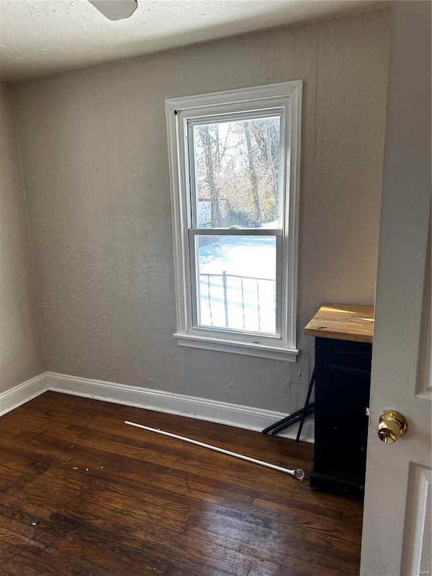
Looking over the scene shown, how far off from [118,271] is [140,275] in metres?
0.19

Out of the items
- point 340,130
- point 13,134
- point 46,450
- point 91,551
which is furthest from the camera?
point 13,134

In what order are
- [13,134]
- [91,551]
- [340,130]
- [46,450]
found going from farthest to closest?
[13,134]
[46,450]
[340,130]
[91,551]

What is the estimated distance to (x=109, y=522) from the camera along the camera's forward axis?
1783mm

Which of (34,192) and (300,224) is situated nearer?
(300,224)

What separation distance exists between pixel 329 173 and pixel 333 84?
448mm

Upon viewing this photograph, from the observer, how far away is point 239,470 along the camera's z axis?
212cm

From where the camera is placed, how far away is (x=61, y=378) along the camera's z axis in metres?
3.12

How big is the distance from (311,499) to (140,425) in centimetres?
123

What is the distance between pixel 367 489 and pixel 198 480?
1275mm

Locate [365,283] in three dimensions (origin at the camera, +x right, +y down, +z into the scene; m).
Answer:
(0.83, -0.02, 2.09)

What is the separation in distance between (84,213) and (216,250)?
3.46 feet

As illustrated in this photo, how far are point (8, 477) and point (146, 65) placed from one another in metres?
2.57

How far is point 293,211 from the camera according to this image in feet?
7.06

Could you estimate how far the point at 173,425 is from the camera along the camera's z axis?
2586mm

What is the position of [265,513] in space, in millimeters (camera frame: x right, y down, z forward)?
(240, 1089, 1814)

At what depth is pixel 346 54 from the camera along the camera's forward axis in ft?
6.27

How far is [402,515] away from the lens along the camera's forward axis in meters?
0.95

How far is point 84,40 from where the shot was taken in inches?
82.4

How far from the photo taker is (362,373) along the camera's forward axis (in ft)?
5.84

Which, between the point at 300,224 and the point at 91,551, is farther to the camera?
the point at 300,224

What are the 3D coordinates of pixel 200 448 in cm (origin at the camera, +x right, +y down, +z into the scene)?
(-9, 99, 232)

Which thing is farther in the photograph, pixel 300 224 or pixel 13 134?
pixel 13 134
